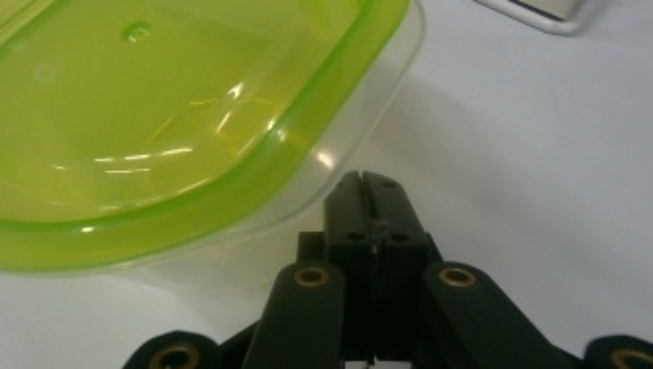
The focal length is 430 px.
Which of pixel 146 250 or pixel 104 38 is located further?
pixel 104 38

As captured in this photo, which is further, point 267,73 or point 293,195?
point 267,73

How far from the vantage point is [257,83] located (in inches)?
6.03

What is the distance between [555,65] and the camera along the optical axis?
0.508 feet

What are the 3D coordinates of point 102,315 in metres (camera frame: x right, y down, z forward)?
(-0.064, 0.037, 0.119)

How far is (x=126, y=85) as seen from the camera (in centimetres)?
16.2

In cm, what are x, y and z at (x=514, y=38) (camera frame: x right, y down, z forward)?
(7.1, -5.5, 16.3)

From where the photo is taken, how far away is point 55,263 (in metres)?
0.12

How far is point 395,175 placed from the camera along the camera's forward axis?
0.14m

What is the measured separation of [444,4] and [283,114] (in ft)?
0.29

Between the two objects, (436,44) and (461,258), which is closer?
(461,258)

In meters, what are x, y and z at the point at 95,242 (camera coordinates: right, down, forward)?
(-0.062, 0.015, 0.112)

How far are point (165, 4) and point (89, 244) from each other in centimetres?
11.6

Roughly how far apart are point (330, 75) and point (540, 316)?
9.6 cm

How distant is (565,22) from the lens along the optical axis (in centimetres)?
16.0

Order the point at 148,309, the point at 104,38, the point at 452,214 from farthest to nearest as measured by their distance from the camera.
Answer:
1. the point at 104,38
2. the point at 452,214
3. the point at 148,309

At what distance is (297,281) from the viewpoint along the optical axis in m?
0.07

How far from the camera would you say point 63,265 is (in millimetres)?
121

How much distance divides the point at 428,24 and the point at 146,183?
0.12 meters

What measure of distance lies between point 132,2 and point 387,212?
0.16 metres

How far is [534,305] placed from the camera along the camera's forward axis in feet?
0.37

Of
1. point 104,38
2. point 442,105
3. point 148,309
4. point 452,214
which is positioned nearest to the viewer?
point 148,309

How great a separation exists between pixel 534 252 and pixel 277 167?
7.7 centimetres
